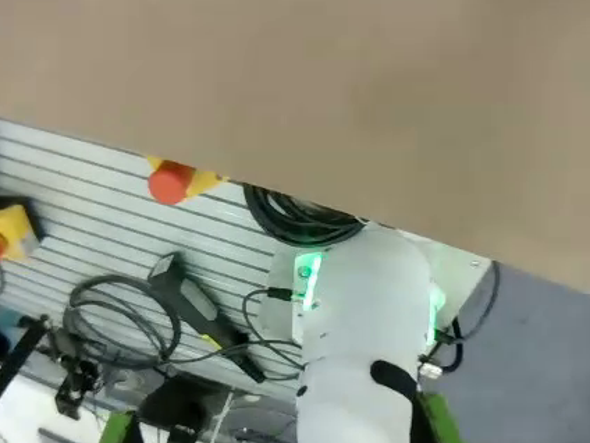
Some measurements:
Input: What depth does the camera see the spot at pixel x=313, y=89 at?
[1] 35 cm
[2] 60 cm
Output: [1]
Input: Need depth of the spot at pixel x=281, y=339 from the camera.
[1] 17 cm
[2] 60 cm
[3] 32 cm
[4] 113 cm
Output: [2]
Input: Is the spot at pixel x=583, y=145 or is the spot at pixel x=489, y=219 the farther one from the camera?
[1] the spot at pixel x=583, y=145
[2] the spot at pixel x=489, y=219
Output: [2]
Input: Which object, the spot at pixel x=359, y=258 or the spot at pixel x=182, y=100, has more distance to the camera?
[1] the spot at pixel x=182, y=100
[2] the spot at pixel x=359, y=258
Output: [2]
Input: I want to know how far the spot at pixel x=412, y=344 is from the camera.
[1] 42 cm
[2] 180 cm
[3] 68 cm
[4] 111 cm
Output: [1]
